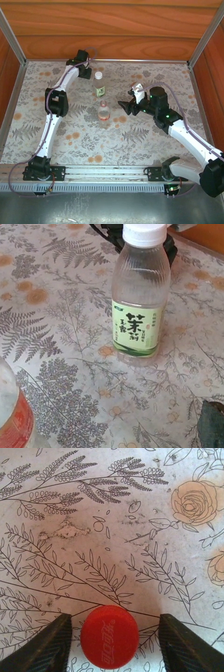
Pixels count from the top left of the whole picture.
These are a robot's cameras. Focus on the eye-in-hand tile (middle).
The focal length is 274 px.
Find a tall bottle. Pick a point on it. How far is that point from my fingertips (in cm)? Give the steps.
Where the fingertips would meet: at (97, 417), depth: about 9.6 cm
Tall bottle: at (141, 288), depth: about 27.5 cm
Forward = object depth - fingertip depth = 27.5 - 9.6 = 17.9 cm
Right of the fingertips: about 4.7 cm
Down from the fingertips: about -7.0 cm
Distance = sqrt(forward^2 + right^2 + down^2) = sqrt(17.9^2 + 4.7^2 + (-7.0)^2) = 19.8 cm
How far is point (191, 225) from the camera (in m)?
0.419
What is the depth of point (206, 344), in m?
0.394
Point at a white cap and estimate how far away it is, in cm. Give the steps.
Location: (144, 227)
Opposite edges: (123, 228), (166, 228)
Size in the image = 166 - 123 = 43 px
Real size: about 3.8 cm
Depth = focal length * real size / size in the image = 274 * 3.8 / 43 = 24.2 cm
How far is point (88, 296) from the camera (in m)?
0.480
